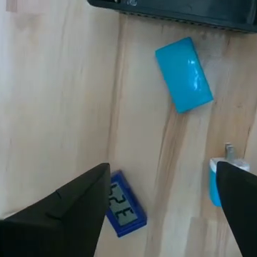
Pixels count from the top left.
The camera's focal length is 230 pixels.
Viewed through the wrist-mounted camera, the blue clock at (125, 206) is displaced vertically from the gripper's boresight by 0.098 m down.
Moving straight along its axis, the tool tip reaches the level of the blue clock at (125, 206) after 0.100 m.
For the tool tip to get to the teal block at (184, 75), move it 0.027 m right, 0.031 m up and 0.119 m forward.
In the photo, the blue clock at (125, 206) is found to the left of the gripper.
